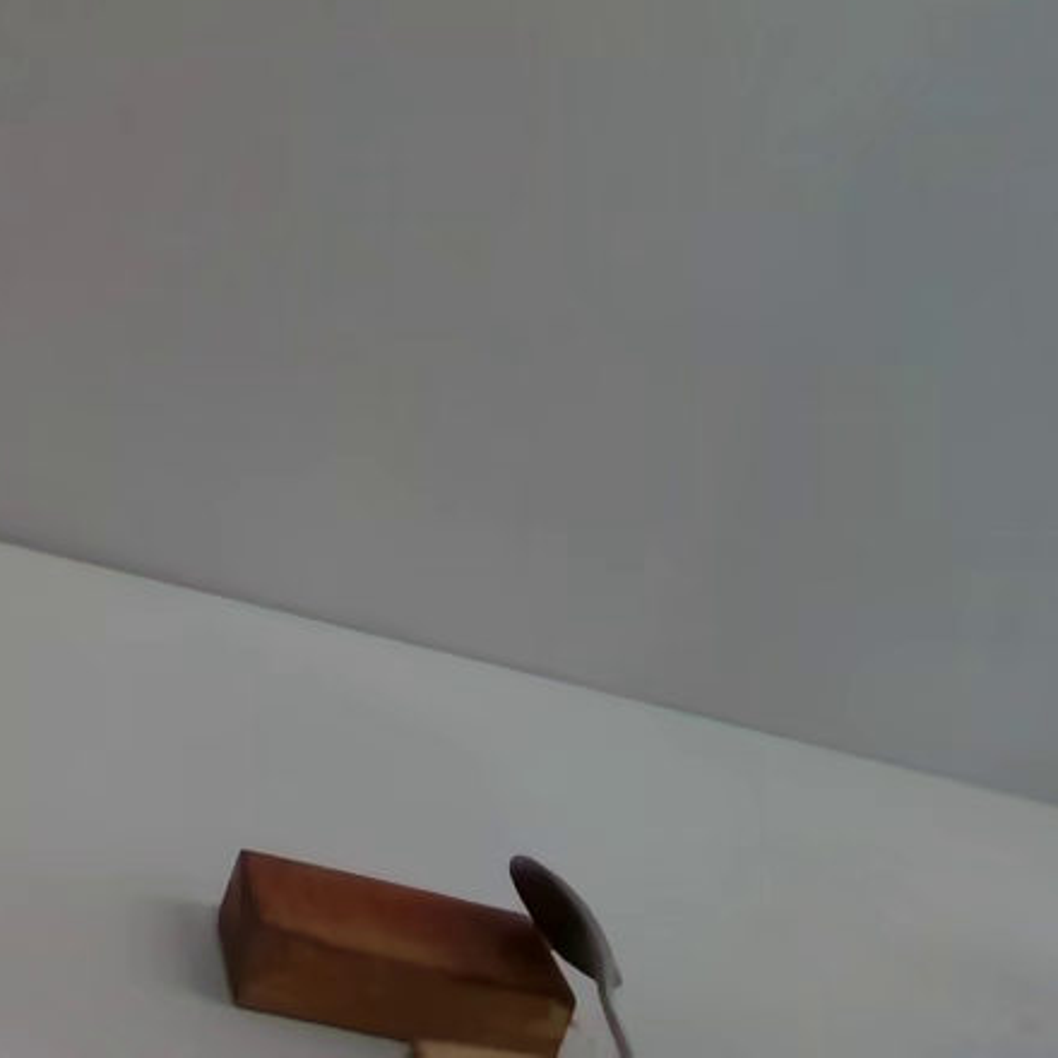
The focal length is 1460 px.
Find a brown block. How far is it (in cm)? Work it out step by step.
Position in the image: (385, 953)
Edge pixels: (219, 923), (570, 996)
Size in the image = √((570 − 219)² + (996 − 923)²) = 359 px
Real size ≈ 6.4 cm
Distance from the camera = focal length × real size ÷ size in the image = 1460 × 6.4 ÷ 359 = 26.0 cm
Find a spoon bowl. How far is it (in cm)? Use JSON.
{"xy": [568, 924], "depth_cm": 27.6}
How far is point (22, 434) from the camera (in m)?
0.467
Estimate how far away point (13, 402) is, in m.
0.463
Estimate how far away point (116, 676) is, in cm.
39.6
